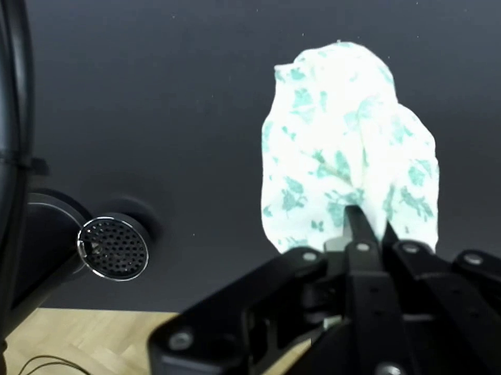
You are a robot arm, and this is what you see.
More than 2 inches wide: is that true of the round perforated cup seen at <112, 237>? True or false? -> True
